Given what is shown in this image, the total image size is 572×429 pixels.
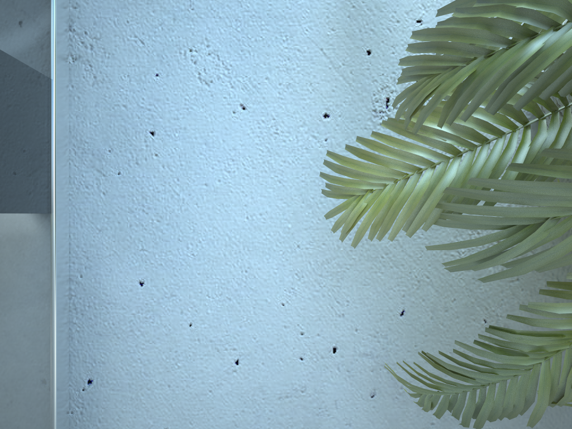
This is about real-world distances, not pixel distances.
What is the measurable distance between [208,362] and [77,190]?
0.43 m

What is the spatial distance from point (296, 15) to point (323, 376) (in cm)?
71

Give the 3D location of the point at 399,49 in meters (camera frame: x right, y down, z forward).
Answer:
(0.22, -0.33, 0.98)

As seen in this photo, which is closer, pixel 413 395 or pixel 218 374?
pixel 413 395

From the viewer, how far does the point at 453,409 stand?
71 cm

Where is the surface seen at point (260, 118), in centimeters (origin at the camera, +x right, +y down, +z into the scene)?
(-5, -19, 98)

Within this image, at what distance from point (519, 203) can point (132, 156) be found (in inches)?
28.9

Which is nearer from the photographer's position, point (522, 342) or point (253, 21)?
point (522, 342)

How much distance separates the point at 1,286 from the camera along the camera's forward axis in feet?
2.48

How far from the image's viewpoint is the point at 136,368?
3.21ft

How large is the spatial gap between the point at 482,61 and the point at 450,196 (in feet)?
0.58

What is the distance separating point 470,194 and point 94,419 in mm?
848

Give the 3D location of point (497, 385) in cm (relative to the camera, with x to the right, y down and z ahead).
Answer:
(42, 34, 98)

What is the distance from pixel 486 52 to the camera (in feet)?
1.40

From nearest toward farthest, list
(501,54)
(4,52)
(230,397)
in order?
(501,54) < (4,52) < (230,397)

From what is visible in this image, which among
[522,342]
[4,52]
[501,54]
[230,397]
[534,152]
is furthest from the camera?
[230,397]

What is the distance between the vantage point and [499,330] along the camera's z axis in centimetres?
59

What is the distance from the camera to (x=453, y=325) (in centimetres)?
98

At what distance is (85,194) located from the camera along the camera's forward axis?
3.21ft

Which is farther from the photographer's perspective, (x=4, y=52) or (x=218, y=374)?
(x=218, y=374)

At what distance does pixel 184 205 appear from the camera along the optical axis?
979mm

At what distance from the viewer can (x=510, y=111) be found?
0.53m

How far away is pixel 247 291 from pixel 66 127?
476 mm
